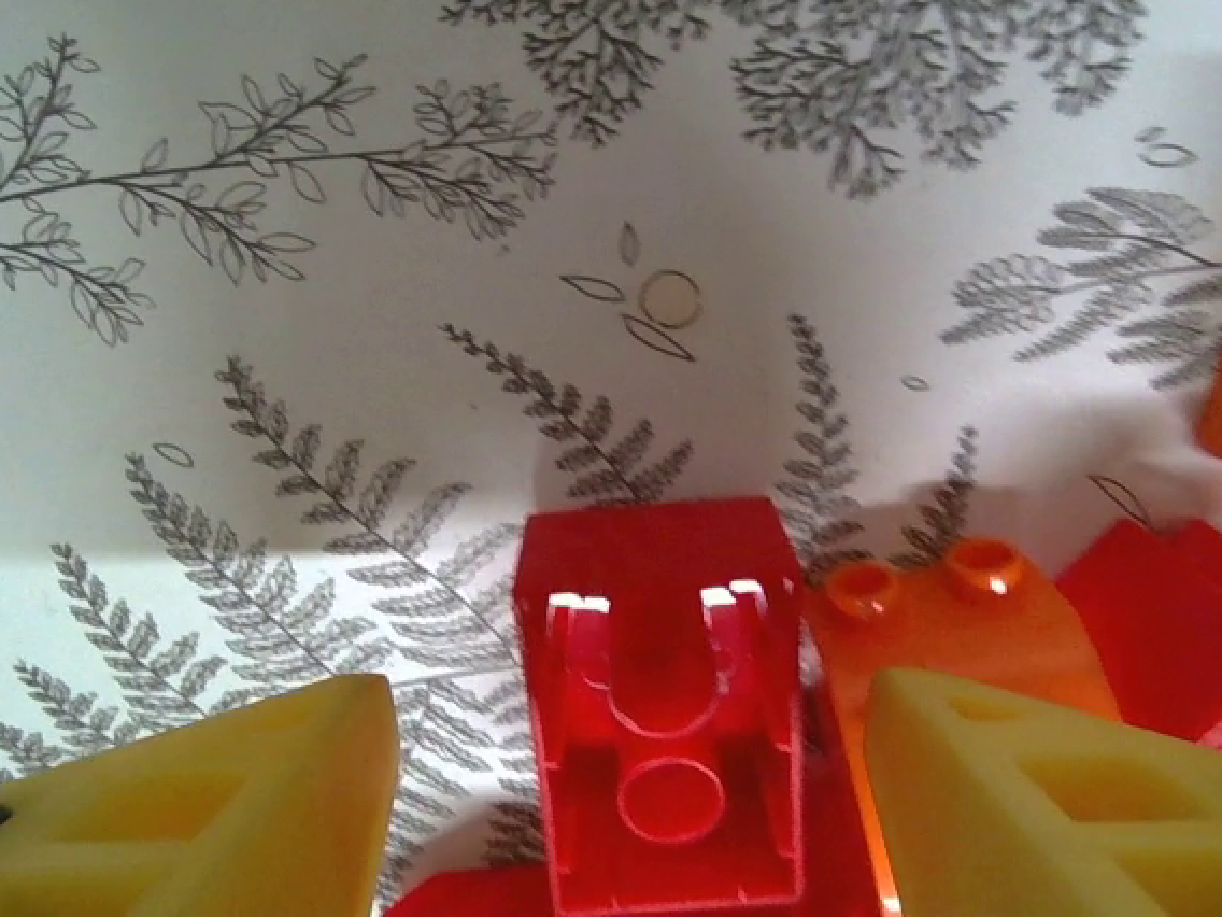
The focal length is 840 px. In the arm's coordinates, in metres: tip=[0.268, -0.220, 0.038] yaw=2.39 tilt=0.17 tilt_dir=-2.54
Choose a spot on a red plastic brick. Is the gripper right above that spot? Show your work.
Red plastic brick: at (663, 724)
Spot straight below the gripper: (630, 687)
Offset right in the picture ≈ 0.004 m
Offset up in the picture ≈ -0.004 m
Picture right, in the arm's axes = (cos(yaw), sin(yaw)) = (cos(2.39), sin(2.39)) = (-0.731, 0.683)
Picture up, in the arm's axes = (-sin(yaw), cos(yaw)) = (-0.683, -0.731)
Move = offset right × picture right + offset up × picture up = 0.004 × (-0.731, 0.683) + (-0.004) × (-0.683, -0.731) = (0.000, 0.006) m
Goal = tip + move = (0.268, -0.220) + (0.000, 0.006) = (0.268, -0.214) m
Length of the move = √(0.000² + 0.006²) = 0.006 m
Lined up (within 0.02 m)? 0.006 < 0.02, so yes
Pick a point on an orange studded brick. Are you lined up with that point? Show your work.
Orange studded brick: at (954, 627)
Spot straight below the gripper: (630, 687)
Offset right in the picture ≈ 0.040 m
Offset up in the picture ≈ 0.004 m
Picture right, in the arm's axes = (cos(yaw), sin(yaw)) = (cos(2.39), sin(2.39)) = (-0.731, 0.683)
Picture up, in the arm's axes = (-sin(yaw), cos(yaw)) = (-0.683, -0.731)
Move = offset right × picture right + offset up × picture up = 0.040 × (-0.731, 0.683) + 0.004 × (-0.683, -0.731) = (-0.032, 0.024) m
Goal = tip + move = (0.268, -0.220) + (-0.032, 0.024) = (0.236, -0.196) m
Length of the move = √((-0.032)² + 0.024²) = 0.040 m
Lined up (within 0.02 m)? 0.040 ≥ 0.02, so no
